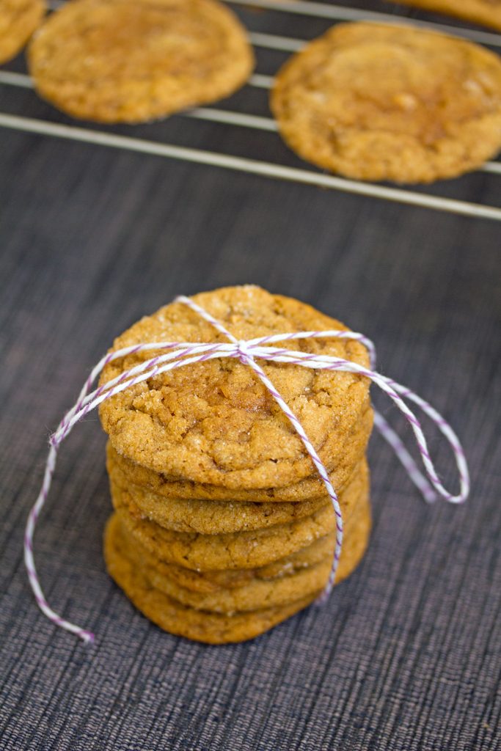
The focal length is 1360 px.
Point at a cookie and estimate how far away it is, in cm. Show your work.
Position in the image: (232, 396)
Opposite edges: (99, 411), (367, 384)
Size in the image = √((367 - 99)² + (411 - 384)²) = 269 px
Actual size ≈ 7.4 cm
Depth = focal length · actual size / size in the image = 1360 · 7.4 / 269 = 37.4 cm
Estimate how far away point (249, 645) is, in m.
0.416
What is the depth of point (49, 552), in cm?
43.8
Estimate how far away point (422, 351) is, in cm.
49.5
